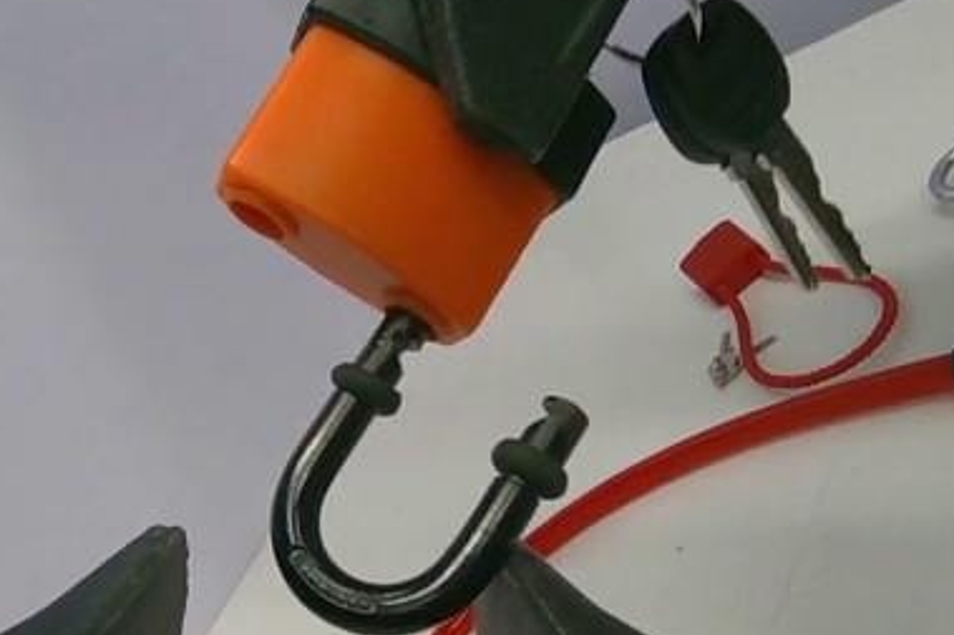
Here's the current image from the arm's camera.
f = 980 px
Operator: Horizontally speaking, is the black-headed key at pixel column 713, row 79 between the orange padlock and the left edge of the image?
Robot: no
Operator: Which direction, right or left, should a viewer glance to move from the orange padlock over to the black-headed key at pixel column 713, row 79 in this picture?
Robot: right
